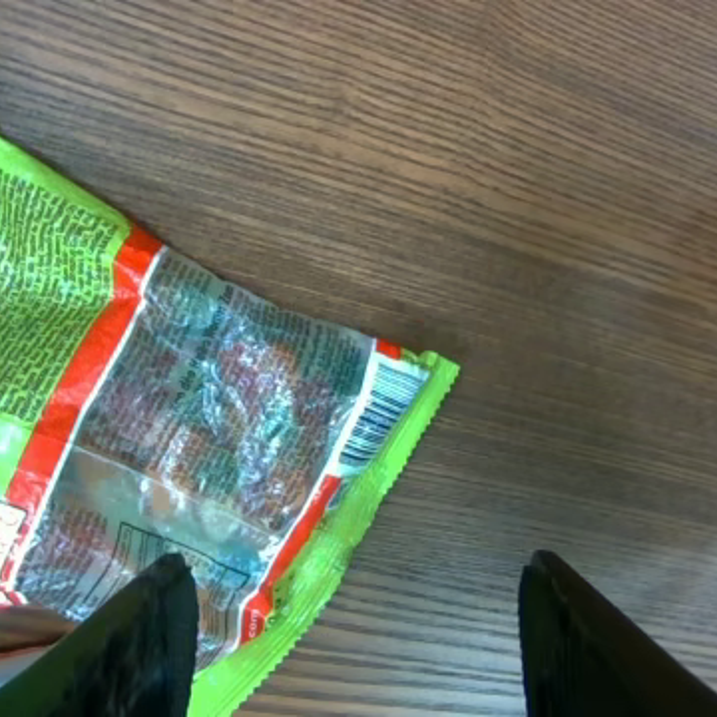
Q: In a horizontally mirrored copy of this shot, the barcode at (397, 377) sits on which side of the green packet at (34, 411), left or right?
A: Left
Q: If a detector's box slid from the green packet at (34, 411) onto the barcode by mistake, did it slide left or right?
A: Right
